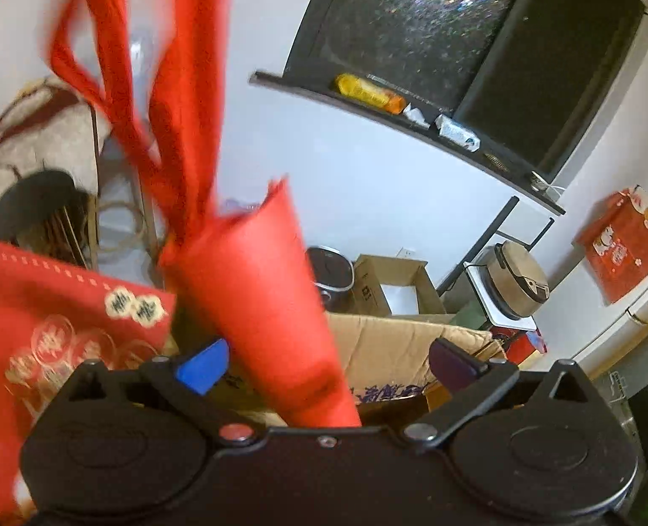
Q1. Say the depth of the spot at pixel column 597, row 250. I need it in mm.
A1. 1222 millimetres

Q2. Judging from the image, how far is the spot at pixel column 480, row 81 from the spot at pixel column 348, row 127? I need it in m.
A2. 0.585 metres

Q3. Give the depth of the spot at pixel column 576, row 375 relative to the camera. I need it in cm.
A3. 7.2 centimetres

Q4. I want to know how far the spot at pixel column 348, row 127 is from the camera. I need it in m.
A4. 1.016 metres

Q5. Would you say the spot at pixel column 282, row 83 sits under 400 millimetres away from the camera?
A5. No

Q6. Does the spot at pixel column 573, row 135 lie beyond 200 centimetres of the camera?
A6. No

